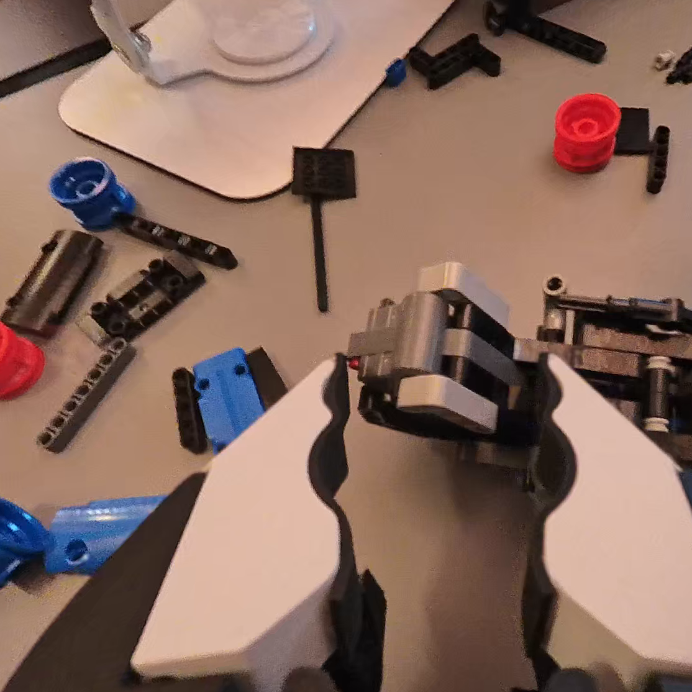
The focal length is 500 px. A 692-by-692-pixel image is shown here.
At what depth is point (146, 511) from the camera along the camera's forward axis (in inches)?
7.92

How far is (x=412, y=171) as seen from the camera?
0.280 metres

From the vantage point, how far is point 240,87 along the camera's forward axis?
33.6 centimetres

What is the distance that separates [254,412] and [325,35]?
24.9 centimetres

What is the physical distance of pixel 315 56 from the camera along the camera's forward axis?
331 millimetres

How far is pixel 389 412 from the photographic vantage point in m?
0.146

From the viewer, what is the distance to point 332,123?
30.6cm

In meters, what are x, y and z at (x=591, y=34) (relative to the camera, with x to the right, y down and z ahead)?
(0.151, -0.186, 0.308)

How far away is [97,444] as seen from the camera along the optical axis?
0.234m

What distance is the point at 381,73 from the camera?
0.320 metres

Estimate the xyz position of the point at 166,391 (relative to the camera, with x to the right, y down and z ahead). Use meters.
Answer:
(-0.076, 0.023, 0.241)

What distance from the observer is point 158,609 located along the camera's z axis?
69 mm

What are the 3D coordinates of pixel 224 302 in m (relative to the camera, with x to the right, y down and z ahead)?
(-0.054, -0.017, 0.260)

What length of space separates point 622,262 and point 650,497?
0.180 m
